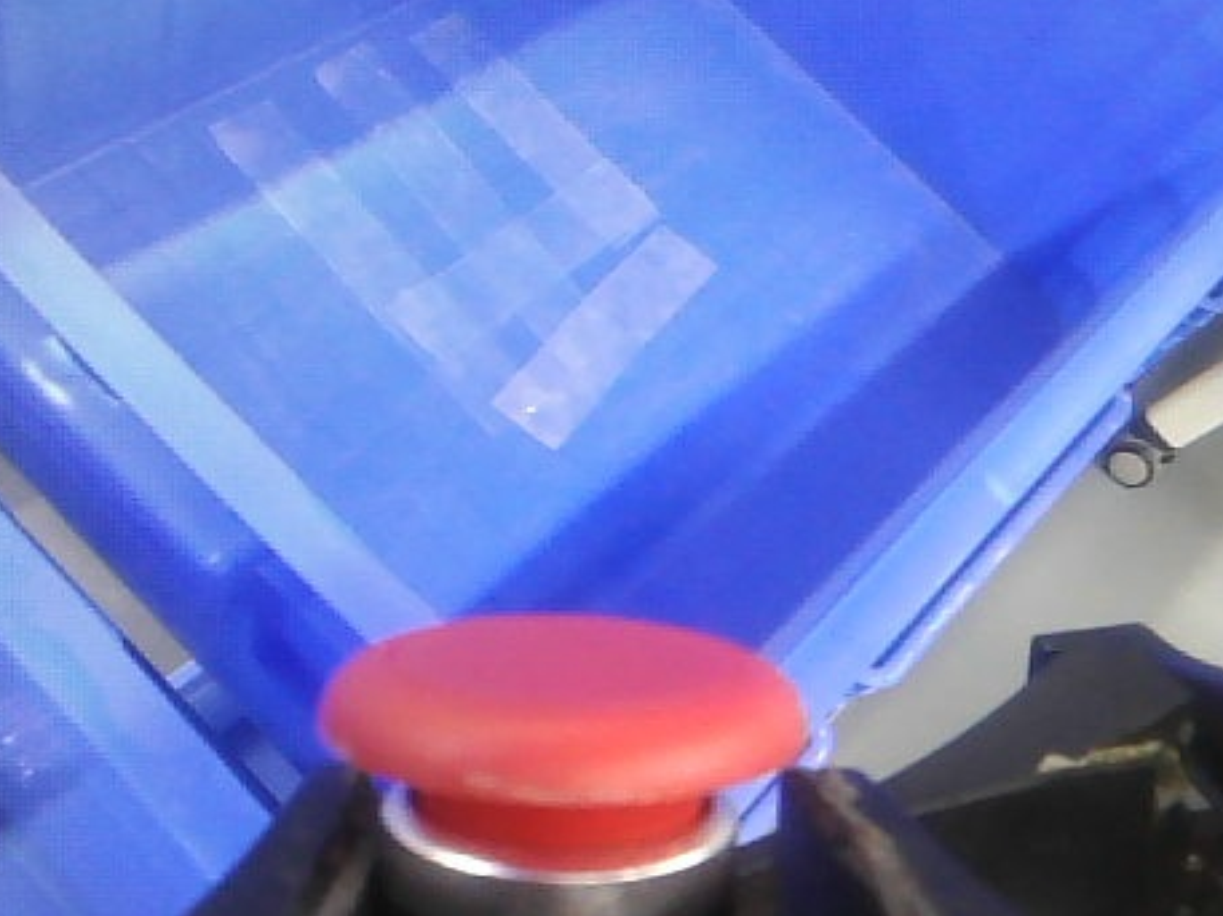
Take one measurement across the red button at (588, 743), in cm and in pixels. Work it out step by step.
Actual size: about 3.3 cm
Edges: (333, 743), (804, 743)
Size in the image = 804 - 333 = 471 px
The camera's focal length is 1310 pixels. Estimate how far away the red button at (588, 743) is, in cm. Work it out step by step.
Distance = focal length * actual size / size in the image = 1310 * 3.3 / 471 = 9.2 cm
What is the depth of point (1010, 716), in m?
0.173
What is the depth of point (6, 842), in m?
0.372
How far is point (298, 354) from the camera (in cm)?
47.7
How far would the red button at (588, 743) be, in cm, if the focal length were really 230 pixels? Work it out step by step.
Distance = focal length * actual size / size in the image = 230 * 3.3 / 471 = 1.6 cm
